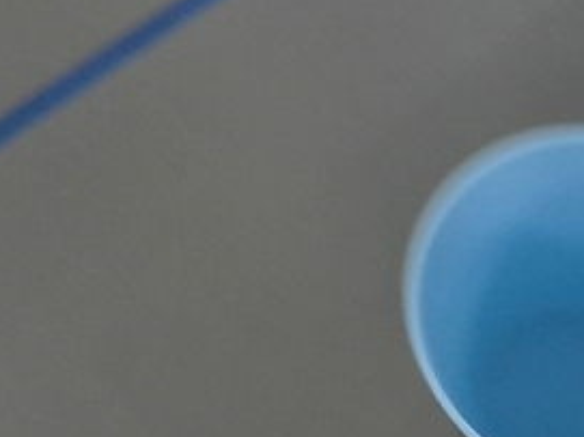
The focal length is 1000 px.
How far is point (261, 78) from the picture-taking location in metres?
0.33

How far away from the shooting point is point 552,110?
1.017ft

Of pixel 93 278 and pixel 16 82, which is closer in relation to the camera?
pixel 93 278

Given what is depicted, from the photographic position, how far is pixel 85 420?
0.30m

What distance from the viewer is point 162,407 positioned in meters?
0.30

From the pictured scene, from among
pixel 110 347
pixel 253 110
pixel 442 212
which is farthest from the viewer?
pixel 253 110

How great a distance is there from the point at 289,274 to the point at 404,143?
2.17 inches

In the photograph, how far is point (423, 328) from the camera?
21.7 cm

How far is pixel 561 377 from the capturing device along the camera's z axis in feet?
0.88

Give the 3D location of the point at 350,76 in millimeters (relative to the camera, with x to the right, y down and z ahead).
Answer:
(19, -46, 327)

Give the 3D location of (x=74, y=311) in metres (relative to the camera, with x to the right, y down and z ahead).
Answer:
(-0.065, 0.028, 0.313)

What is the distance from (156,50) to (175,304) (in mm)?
90

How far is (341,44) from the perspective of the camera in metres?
0.33

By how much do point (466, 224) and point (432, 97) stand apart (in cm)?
10.3

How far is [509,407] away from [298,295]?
7.2 centimetres

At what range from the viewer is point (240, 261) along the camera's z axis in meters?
0.31

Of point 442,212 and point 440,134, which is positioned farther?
point 440,134

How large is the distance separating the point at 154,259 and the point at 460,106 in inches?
4.21

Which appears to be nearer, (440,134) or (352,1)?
(440,134)

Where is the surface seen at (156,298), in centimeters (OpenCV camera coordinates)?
(-4.1, 2.4, 31.0)

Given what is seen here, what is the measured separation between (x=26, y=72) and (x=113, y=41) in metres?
0.03

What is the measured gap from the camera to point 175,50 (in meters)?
0.34

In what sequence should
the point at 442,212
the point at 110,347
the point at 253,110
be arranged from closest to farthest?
the point at 442,212 → the point at 110,347 → the point at 253,110
